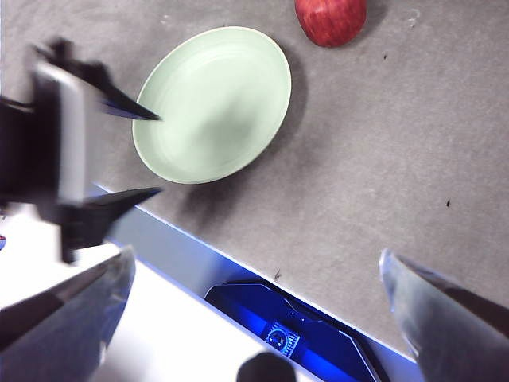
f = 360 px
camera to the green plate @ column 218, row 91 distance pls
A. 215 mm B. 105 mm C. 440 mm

C.

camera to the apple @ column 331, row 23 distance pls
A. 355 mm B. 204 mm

A.

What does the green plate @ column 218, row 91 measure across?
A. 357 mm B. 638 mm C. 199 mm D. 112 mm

C.

